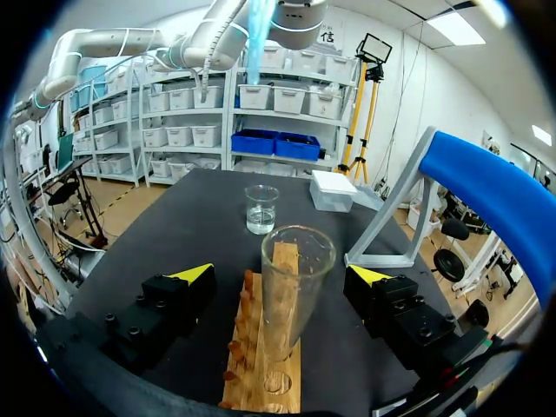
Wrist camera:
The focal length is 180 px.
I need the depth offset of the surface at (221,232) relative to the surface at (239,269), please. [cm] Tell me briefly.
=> Close to 7.4 centimeters.
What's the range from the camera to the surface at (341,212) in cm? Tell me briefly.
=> Roughly 47.6 centimeters from the viewpoint.
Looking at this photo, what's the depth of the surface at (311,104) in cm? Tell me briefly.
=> It's roughly 145.1 centimeters from the lens.
